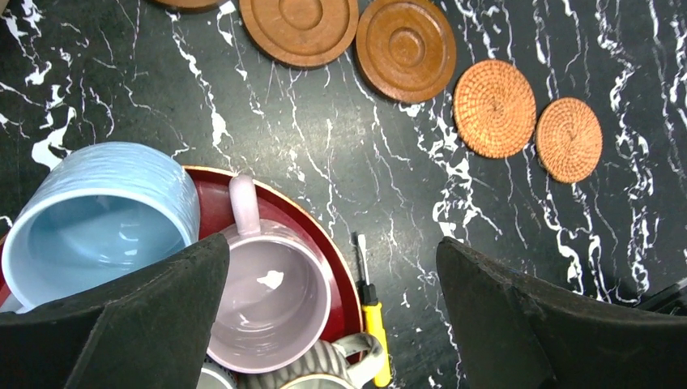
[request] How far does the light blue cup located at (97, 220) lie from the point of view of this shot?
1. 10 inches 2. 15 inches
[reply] 1
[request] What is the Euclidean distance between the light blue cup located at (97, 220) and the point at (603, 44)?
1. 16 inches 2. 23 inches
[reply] 2
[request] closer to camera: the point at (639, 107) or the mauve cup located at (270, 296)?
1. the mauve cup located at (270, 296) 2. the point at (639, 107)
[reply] 1
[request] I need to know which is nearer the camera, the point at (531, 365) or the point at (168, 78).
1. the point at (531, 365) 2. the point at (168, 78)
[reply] 1
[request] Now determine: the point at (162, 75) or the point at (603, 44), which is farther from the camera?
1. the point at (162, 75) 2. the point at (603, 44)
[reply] 2
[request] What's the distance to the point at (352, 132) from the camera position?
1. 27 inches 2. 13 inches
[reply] 2
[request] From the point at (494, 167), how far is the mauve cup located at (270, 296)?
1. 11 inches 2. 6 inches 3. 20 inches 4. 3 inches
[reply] 1
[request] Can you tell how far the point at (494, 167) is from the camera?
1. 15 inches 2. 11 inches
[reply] 1
